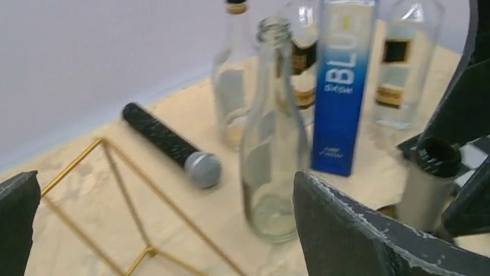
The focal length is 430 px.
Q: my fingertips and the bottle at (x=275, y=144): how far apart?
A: 0.327 m
